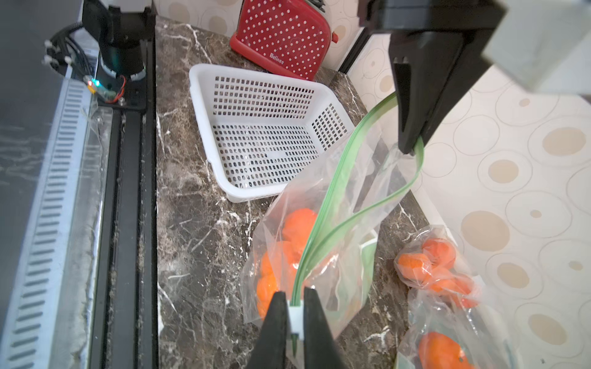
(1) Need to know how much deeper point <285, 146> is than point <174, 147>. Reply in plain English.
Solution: Along the optical axis, point <285, 146> lies beyond point <174, 147> by 12 cm.
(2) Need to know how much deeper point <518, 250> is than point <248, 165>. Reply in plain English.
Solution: Along the optical axis, point <518, 250> lies beyond point <248, 165> by 7 cm.
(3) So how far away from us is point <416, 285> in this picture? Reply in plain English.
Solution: The camera is separated from point <416, 285> by 43 cm.
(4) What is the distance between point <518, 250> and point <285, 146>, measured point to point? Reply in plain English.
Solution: distance from point <518, 250> to point <285, 146> is roughly 63 cm
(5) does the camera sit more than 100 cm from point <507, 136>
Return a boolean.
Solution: False
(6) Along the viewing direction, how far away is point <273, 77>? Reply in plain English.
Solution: From where the picture was taken, point <273, 77> is about 46 cm away.
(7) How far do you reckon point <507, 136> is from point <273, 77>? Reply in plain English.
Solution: distance from point <507, 136> to point <273, 77> is roughly 60 cm
